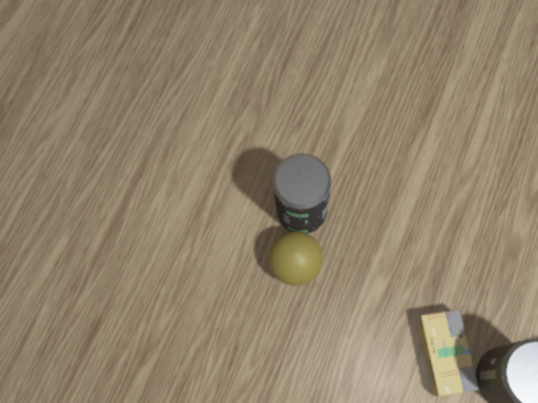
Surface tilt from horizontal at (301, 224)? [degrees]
Approximately 90°.
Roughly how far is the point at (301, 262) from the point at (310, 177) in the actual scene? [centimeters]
Approximately 10.3 centimetres.
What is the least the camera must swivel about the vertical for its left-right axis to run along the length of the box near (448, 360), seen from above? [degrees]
Approximately 82°.
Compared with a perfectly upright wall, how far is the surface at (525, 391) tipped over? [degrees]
Approximately 90°.
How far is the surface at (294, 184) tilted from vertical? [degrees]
Approximately 90°.
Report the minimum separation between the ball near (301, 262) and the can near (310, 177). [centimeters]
Approximately 0.5 centimetres.
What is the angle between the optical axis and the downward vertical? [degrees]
Approximately 18°.
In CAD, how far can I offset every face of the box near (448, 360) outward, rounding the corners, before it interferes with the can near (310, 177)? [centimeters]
Approximately 16.3 centimetres.
